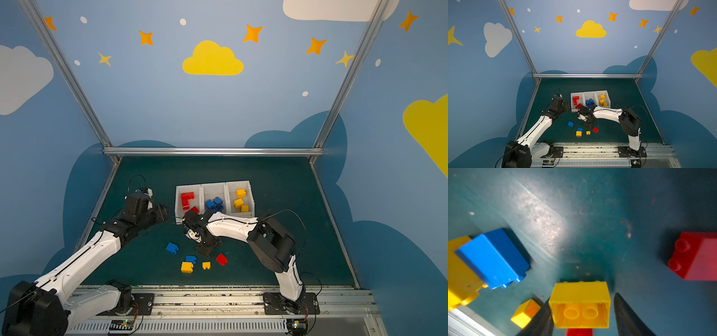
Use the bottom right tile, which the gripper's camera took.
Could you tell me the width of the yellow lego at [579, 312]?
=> Probably around 48 mm.
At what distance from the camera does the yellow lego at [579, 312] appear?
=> Its depth is about 81 mm.
